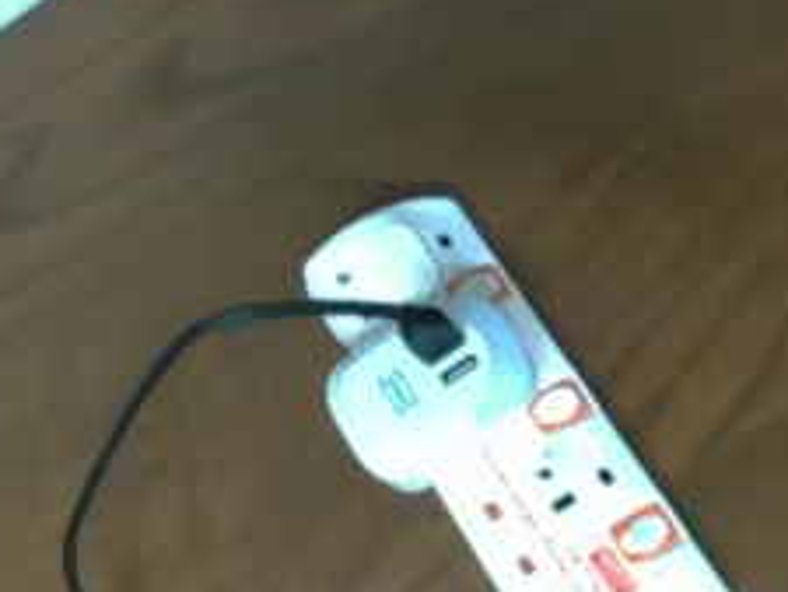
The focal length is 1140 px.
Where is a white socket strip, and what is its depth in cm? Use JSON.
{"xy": [611, 590], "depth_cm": 38.4}
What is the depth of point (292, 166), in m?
0.492
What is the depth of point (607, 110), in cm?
45.9
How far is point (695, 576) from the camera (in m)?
0.381
